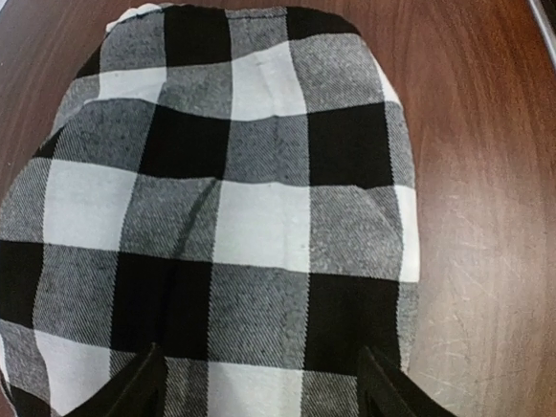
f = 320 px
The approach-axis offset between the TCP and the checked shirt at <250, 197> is 6.3 centimetres.
